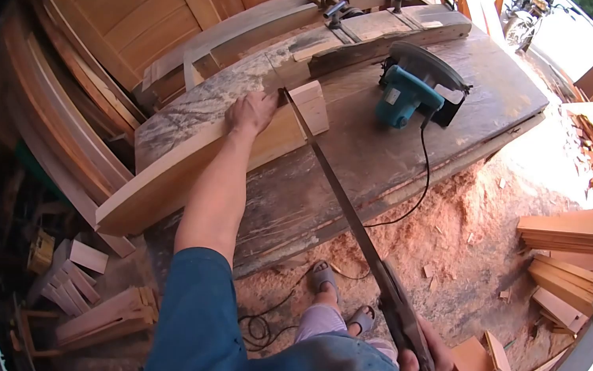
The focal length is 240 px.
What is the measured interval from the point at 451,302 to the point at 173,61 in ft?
7.188

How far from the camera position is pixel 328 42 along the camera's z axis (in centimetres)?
77.4

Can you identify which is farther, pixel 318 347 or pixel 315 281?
pixel 315 281

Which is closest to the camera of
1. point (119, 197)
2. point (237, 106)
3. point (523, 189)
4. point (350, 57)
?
point (237, 106)

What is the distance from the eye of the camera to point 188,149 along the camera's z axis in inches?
19.53

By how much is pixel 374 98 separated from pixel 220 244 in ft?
1.898

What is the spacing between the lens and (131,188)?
50.7 cm

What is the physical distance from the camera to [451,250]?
116.6cm

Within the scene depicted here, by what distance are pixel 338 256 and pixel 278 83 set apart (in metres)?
0.949

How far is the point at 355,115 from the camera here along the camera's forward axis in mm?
639

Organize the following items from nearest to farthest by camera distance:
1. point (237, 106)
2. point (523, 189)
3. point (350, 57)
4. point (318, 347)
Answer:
point (318, 347), point (237, 106), point (350, 57), point (523, 189)

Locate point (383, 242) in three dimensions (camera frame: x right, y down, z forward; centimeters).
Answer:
(46.7, 30.5, 122.9)

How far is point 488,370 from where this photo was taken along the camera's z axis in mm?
694

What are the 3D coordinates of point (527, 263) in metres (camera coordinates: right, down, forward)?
(1.533, 0.479, 0.996)

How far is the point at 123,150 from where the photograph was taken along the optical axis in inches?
59.04

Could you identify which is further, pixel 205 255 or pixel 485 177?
pixel 485 177

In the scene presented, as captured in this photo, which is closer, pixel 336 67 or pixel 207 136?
pixel 207 136

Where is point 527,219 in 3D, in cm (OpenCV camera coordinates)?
(152.1, 18.0, 105.4)

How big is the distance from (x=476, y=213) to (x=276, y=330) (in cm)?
140.9

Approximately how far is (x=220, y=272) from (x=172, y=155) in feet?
1.220

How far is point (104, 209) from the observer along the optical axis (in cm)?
52.8

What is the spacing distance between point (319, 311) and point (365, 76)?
75.1 centimetres

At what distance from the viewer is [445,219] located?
1.194 meters
